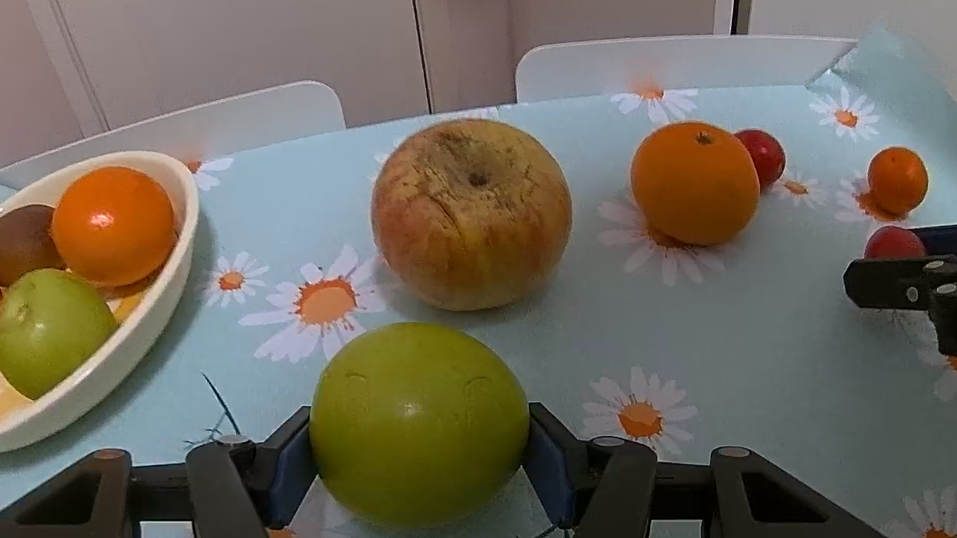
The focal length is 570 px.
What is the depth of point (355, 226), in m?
0.268
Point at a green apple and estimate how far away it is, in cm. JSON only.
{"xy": [420, 422], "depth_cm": 11.6}
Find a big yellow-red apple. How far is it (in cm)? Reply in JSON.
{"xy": [473, 214], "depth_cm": 18.0}
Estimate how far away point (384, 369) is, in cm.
12.2
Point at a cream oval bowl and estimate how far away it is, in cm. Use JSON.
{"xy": [155, 293], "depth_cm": 19.9}
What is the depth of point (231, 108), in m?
0.312
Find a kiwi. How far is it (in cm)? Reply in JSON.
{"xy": [19, 241], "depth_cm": 24.7}
